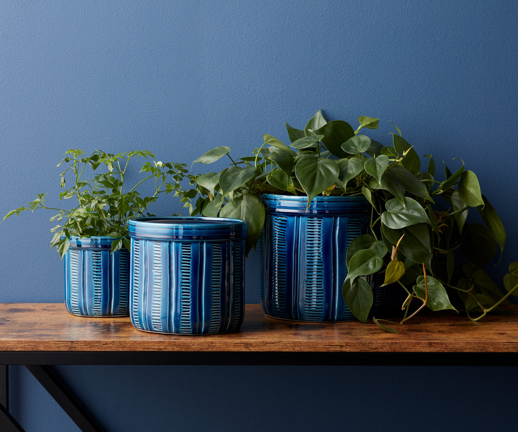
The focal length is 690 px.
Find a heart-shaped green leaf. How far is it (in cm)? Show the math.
Location: (493, 223)
Edge pixels: (482, 195), (501, 257)
Apparent size = √((501 − 482)² + (257 − 195)²) = 65 px
True size ≈ 9.8 cm
Depth = focal length × true size / apparent size = 690 × 9.8 / 65 = 104.0 cm
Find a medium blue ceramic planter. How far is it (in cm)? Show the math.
Location: (310, 256)
Edge pixels: (300, 319), (319, 196)
Apparent size = √((319 − 300)² + (319 − 196)²) = 124 px
True size ≈ 17.9 cm
Depth = focal length × true size / apparent size = 690 × 17.9 / 124 = 99.6 cm
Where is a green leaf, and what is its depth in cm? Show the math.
Location: (247, 214)
Edge pixels: (240, 196), (256, 242)
Apparent size = √((256 − 240)² + (242 − 196)²) = 49 px
True size ≈ 7.1 cm
Depth = focal length × true size / apparent size = 690 × 7.1 / 49 = 100.0 cm
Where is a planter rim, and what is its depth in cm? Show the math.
Location: (187, 228)
Edge pixels: (128, 227), (246, 229)
Apparent size = √((246 − 128)² + (229 − 227)²) = 118 px
True size ≈ 15.7 cm
Depth = focal length × true size / apparent size = 690 × 15.7 / 118 = 91.8 cm
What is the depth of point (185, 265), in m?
0.906
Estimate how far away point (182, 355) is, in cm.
88.7
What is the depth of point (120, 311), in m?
1.033
